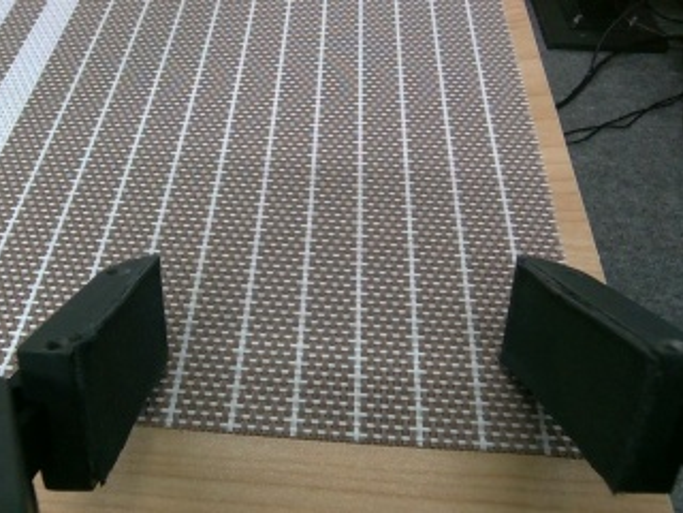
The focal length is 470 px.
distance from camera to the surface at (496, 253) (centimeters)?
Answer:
12.0 cm
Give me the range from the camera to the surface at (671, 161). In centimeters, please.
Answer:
107.7 cm
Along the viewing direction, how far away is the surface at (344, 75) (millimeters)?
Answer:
148 mm
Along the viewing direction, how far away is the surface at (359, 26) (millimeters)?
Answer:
161 mm
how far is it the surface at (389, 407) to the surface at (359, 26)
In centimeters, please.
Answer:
12.8 cm
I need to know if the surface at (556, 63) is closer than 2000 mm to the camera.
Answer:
yes
